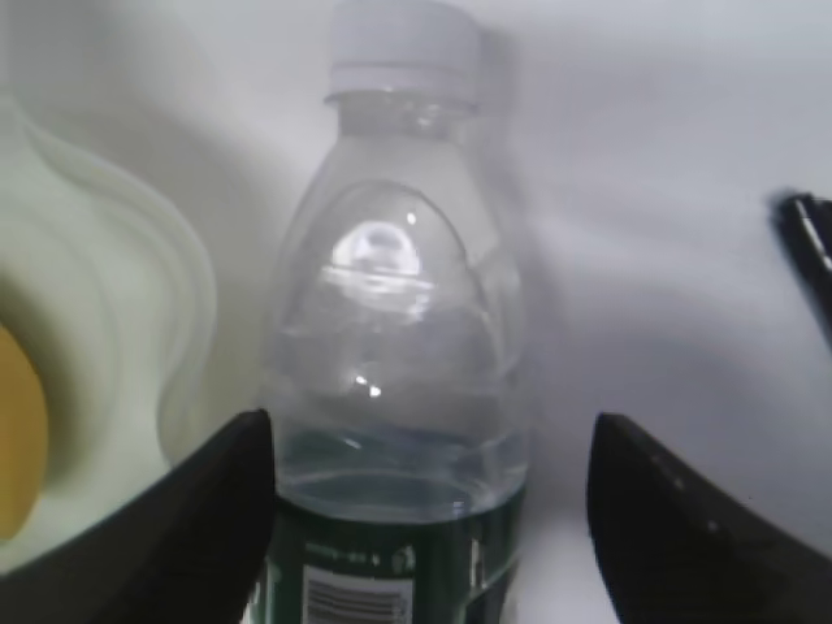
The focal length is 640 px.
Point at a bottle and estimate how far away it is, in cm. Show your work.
Location: (394, 345)
Endpoints: (271, 308), (520, 318)
Span in the image = sqrt((520 - 271)^2 + (318 - 308)^2) = 249 px
Real span: about 6.5 cm
Depth = focal length * real span / span in the image = 640 * 6.5 / 249 = 16.7 cm
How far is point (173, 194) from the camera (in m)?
0.177
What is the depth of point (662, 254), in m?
0.154
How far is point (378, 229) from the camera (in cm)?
15.6
